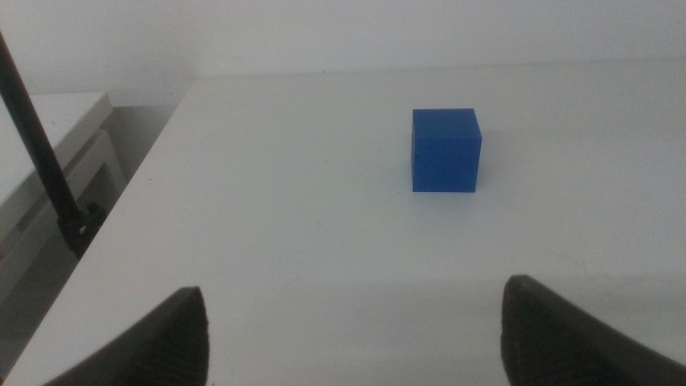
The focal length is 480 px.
please estimate depth for the dark rod at 15,95
1: 0.379 m 2: 0.593 m
1
please estimate depth for the blue cube at 446,133
1: 0.354 m 2: 0.116 m 3: 0.244 m 4: 0.168 m
1
Tell me how wide the blue cube at 446,133 is.
1: 0.014 m 2: 0.026 m 3: 0.007 m 4: 0.048 m
4
